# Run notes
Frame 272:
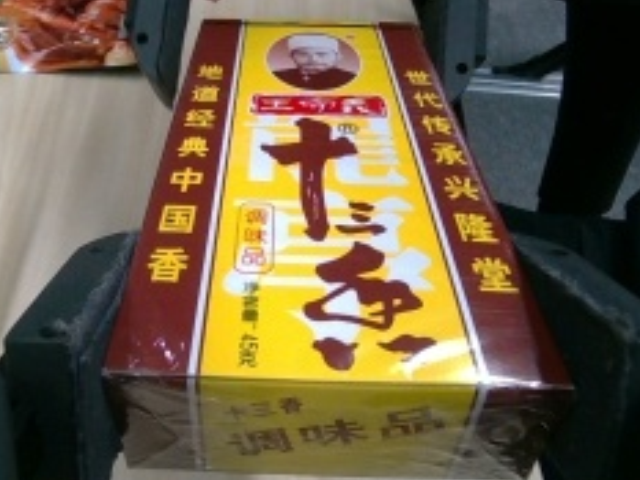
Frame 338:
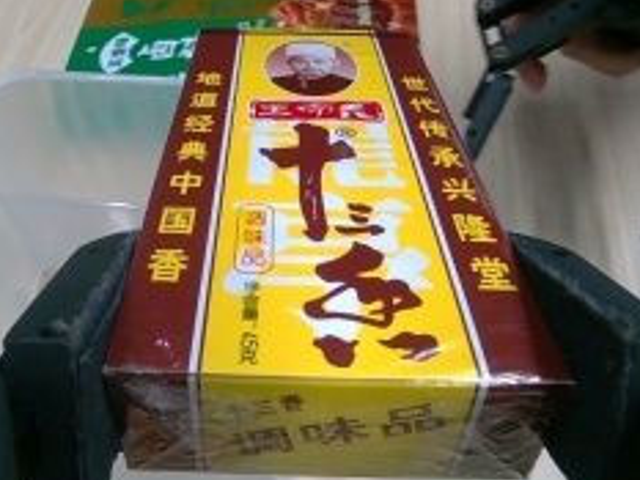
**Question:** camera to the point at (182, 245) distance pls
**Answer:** Around 8.6 centimeters.

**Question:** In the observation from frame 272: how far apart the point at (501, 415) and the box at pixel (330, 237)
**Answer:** Somewhere around 3.4 centimeters.

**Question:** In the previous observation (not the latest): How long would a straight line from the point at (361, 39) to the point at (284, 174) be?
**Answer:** Close to 7.9 centimeters.

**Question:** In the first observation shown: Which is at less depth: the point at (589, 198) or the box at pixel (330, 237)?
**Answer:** Should be the box at pixel (330, 237).

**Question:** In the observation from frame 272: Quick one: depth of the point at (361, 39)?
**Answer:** About 16.5 centimeters.

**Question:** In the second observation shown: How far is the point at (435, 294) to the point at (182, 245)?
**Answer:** Just about 3.6 centimeters.

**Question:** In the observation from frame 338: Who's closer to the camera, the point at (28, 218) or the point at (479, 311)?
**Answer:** That's the point at (479, 311).

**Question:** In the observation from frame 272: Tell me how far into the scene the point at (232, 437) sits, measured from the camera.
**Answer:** 7.7 centimeters.

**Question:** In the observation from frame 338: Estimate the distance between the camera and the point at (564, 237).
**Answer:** Approximately 31.9 centimeters.

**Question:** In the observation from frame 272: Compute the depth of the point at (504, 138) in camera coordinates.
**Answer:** The camera is 137.1 centimeters from the point at (504, 138).

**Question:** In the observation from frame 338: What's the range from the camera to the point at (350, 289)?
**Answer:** About 8.2 centimeters from the camera.

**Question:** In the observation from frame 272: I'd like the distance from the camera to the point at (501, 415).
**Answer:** Around 7.7 centimeters.

